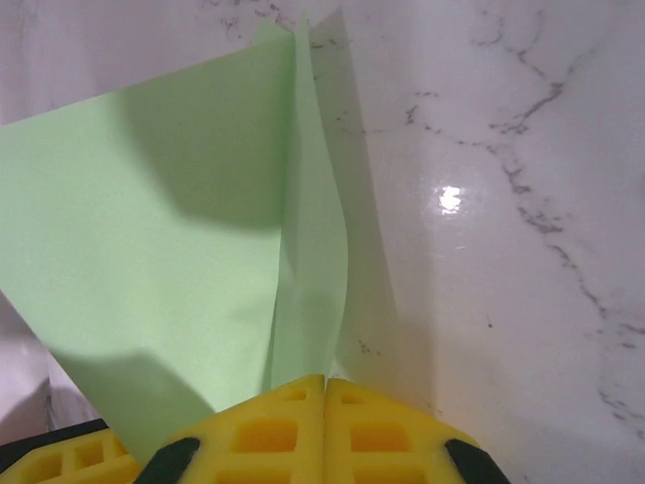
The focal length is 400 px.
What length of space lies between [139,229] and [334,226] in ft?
0.160

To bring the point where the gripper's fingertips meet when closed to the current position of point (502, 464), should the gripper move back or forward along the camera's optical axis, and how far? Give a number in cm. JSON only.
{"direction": "back", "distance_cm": 2.4}

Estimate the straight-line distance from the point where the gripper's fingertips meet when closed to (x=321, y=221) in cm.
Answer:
4.2

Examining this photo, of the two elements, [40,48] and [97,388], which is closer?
[97,388]

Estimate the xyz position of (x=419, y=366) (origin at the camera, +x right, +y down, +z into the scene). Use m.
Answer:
(0.020, 0.025, 0.081)

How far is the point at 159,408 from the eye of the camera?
0.112 m

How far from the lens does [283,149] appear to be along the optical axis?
0.100 meters

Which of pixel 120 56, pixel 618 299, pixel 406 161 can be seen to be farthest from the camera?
pixel 120 56

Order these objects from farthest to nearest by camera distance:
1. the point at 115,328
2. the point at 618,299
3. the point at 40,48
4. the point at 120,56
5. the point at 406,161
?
the point at 40,48 → the point at 120,56 → the point at 115,328 → the point at 406,161 → the point at 618,299

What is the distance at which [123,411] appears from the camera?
110 millimetres

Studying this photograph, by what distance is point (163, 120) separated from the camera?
0.309ft

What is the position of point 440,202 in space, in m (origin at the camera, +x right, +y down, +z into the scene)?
(0.022, -0.008, 0.073)

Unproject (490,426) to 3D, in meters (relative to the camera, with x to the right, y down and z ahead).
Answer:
(0.030, 0.032, 0.070)

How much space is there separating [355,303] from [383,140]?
0.037 m

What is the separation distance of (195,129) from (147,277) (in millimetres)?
39

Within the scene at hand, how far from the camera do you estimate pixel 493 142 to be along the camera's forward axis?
0.065m

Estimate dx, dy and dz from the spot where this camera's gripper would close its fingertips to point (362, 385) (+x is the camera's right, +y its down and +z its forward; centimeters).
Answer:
(0.9, -0.3, 0.0)

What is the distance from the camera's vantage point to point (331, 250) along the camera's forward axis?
9.3 cm

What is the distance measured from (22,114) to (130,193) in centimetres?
52.5

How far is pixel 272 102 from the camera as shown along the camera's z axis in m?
0.097

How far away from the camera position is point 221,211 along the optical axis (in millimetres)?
101

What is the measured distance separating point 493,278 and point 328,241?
0.125ft

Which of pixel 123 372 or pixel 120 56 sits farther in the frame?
pixel 120 56

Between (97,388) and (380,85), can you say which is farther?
(97,388)

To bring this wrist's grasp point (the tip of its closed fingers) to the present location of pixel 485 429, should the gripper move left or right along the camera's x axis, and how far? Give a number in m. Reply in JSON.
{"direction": "right", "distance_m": 0.029}

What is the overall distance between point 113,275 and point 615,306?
0.103m

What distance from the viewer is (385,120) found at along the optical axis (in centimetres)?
8.1
